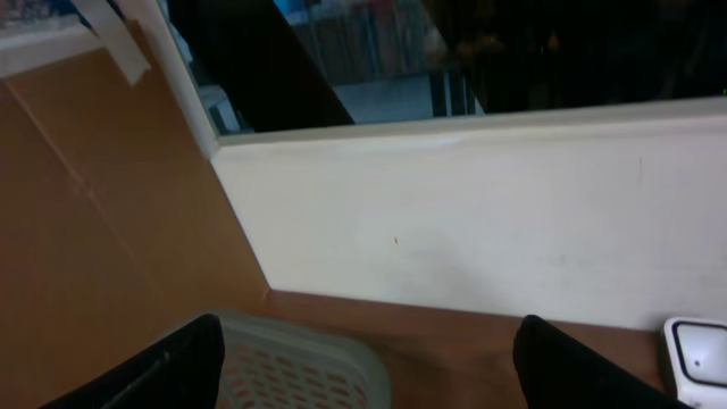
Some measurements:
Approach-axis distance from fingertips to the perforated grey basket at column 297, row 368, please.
approximately 22.3cm
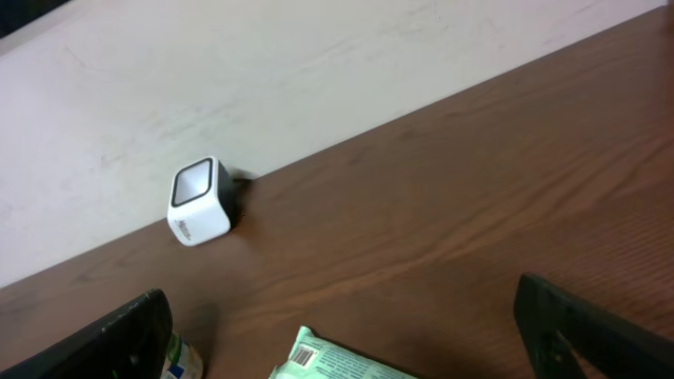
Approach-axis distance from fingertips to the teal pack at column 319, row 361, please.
approximately 10.2cm
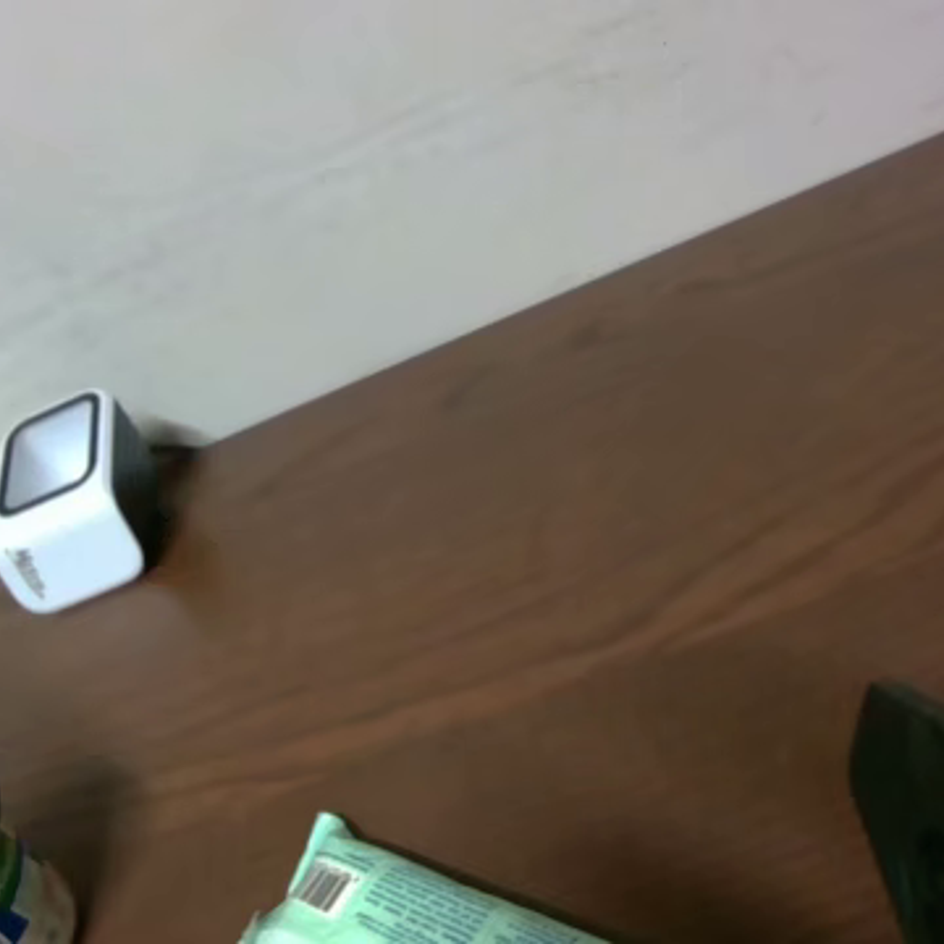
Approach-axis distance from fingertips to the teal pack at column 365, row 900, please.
approximately 10.2cm
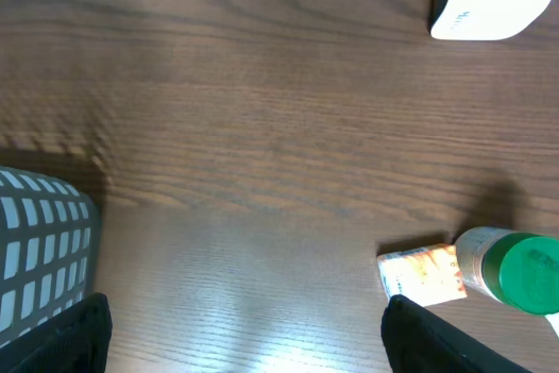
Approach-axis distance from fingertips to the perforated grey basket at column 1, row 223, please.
approximately 12.1cm
